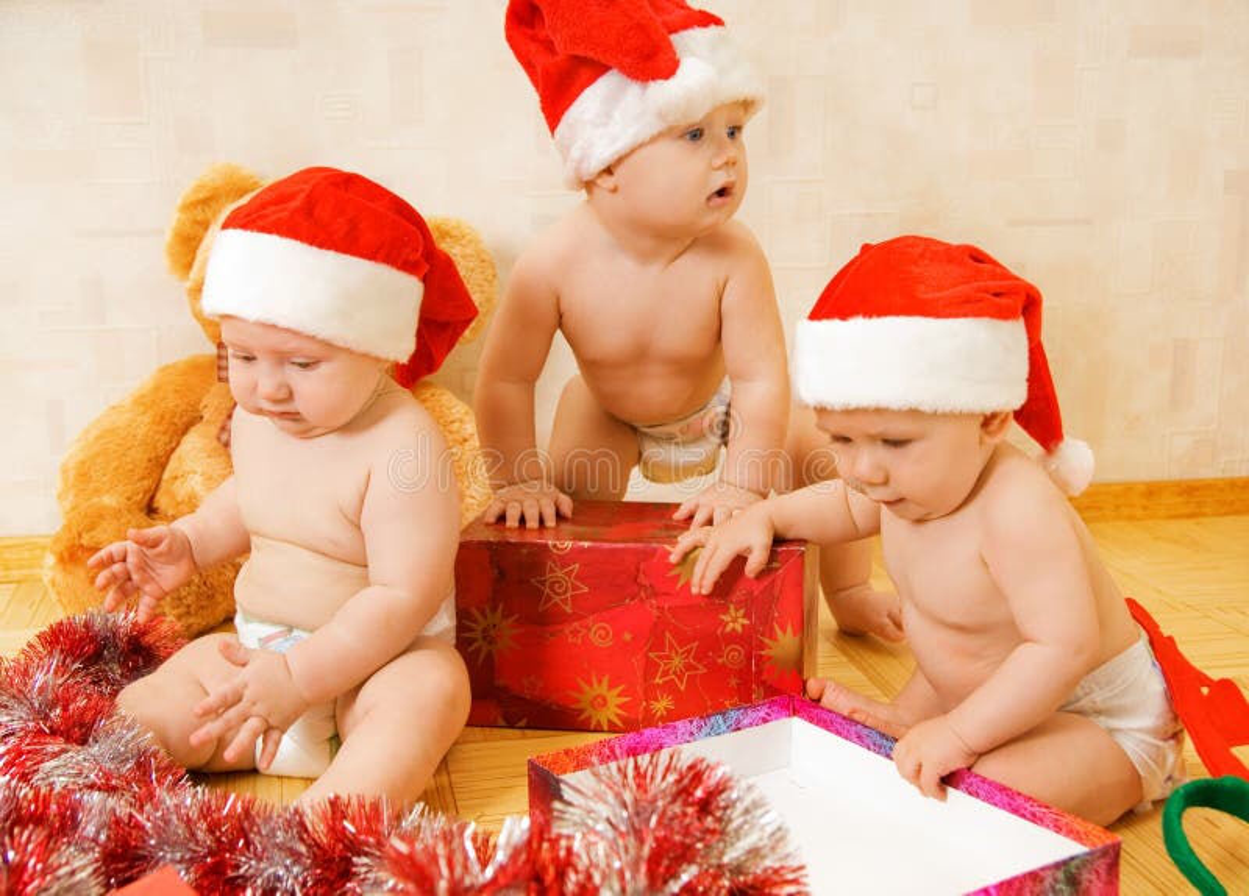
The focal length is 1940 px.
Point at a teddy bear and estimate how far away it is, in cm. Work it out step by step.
Position in the image: (194, 417)
Opposite edges: (44, 567), (456, 220)
Size in the image = √((456 − 44)² + (567 − 220)²) = 539 px
Physical size ≈ 51.9 cm
Depth = focal length × physical size ÷ size in the image = 1940 × 51.9 ÷ 539 = 186.8 cm
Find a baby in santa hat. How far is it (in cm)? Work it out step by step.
Position in the image: (319, 506)
Opposite edges: (305, 796), (342, 174)
Size in the image = √((342 − 305)² + (796 − 174)²) = 623 px
Physical size ≈ 49.1 cm
Depth = focal length × physical size ÷ size in the image = 1940 × 49.1 ÷ 623 = 152.9 cm
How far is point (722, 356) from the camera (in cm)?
183.1
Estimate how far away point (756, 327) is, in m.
1.758
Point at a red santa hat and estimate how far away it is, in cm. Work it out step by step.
Position in the image: (934, 342)
Opposite edges: (818, 298), (1090, 451)
Size in the image = √((1090 − 818)² + (451 − 298)²) = 312 px
Physical size ≈ 22.5 cm
Depth = focal length × physical size ÷ size in the image = 1940 × 22.5 ÷ 312 = 139.9 cm
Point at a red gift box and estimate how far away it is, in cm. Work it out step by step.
Position in the image: (622, 623)
Opposite edges: (456, 614), (815, 629)
Size in the image = √((815 − 456)² + (629 − 614)²) = 359 px
Physical size ≈ 30.2 cm
Depth = focal length × physical size ÷ size in the image = 1940 × 30.2 ÷ 359 = 163.2 cm
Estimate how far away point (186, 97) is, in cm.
195.0
